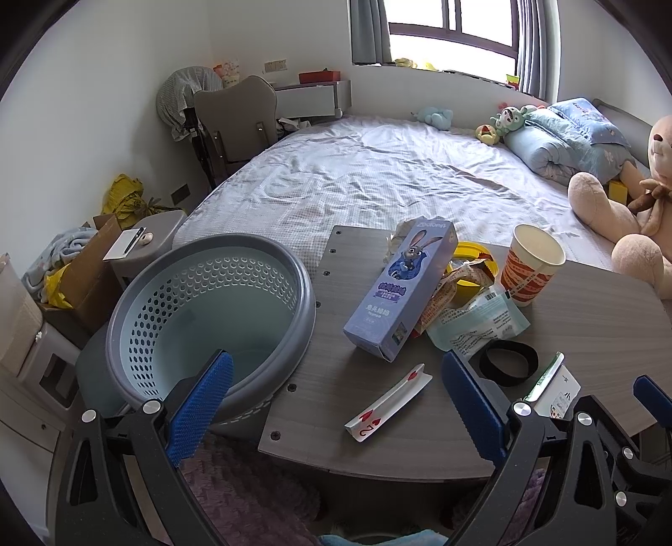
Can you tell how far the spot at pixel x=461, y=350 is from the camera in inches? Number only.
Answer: 8.5
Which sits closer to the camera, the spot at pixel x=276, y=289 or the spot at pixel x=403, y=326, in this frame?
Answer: spot at pixel x=403, y=326
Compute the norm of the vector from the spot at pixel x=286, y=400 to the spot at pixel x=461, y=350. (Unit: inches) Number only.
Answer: 6.4
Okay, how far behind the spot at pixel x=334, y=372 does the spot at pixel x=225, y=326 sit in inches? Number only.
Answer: 7.7
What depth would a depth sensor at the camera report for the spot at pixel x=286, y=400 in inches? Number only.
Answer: 8.1
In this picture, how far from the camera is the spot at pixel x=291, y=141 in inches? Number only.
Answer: 41.0
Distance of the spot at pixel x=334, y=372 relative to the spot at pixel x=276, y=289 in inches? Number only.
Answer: 6.9
